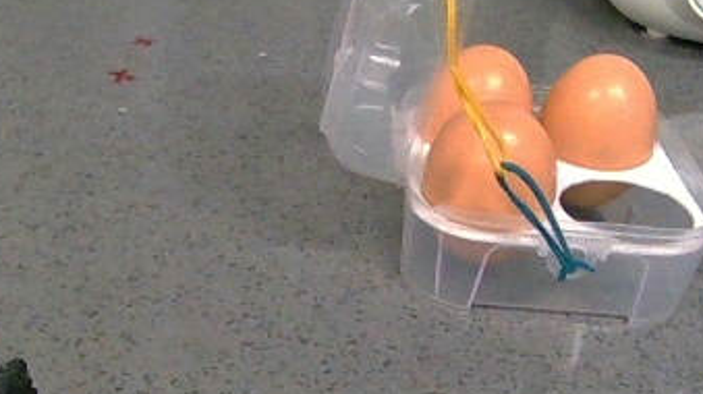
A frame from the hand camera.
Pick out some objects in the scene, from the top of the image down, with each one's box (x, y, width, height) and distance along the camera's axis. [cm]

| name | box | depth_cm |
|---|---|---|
| brown egg | [417, 44, 116, 99] | 29.1 |
| brown egg | [541, 54, 116, 155] | 28.9 |
| brown egg | [421, 102, 135, 130] | 25.7 |

